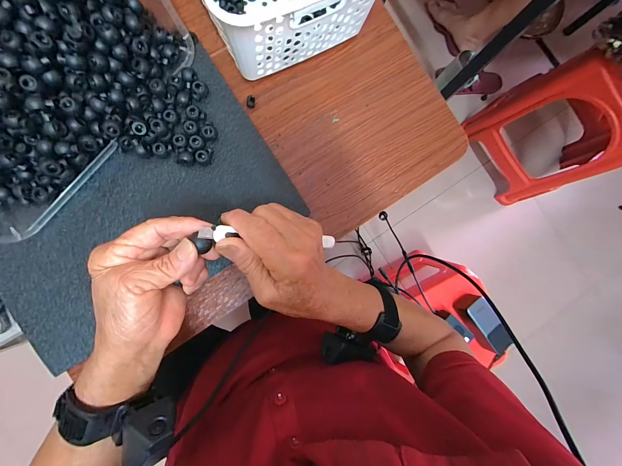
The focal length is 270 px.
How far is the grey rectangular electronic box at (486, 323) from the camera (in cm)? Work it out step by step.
Edges: (473, 302), (506, 350)
Real span ≈ 13.4 cm
Span in the image = √((506 − 473)² + (350 − 302)²) = 58 px
Depth = focal length × real span ÷ span in the image = 270 × 13.4 ÷ 58 = 62.4 cm
